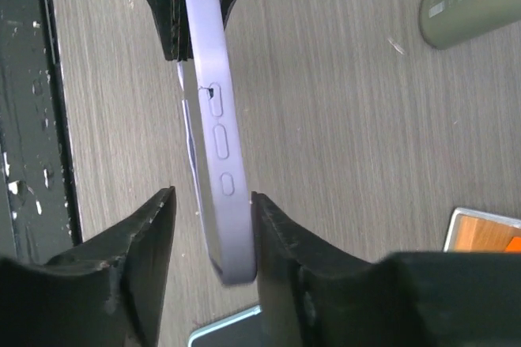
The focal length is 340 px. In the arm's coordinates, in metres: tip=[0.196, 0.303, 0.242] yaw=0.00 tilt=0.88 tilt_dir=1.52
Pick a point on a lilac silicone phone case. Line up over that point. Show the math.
Lilac silicone phone case: pixel (213, 137)
Spot straight below the gripper: (211, 196)
Error right in the picture ≈ -0.001 m
Error up in the picture ≈ 0.024 m
Picture right, in the arm's axes = (cos(yaw), sin(yaw)) = (cos(0.00), sin(0.00)) = (1.000, 0.000)
Picture up, in the arm's axes = (-sin(yaw), cos(yaw)) = (0.000, 1.000)
Move = error right × picture right + error up × picture up = -0.001 × (1.000, 0.000) + 0.024 × (0.000, 1.000) = (-0.001, 0.024) m
Goal = tip + move = (0.196, 0.303) + (-0.001, 0.024) = (0.195, 0.327) m
Length of the move = √((-0.001)² + 0.024²) = 0.024 m
Lined up already (within 0.02 m)? 0.024 ≥ 0.02, so no
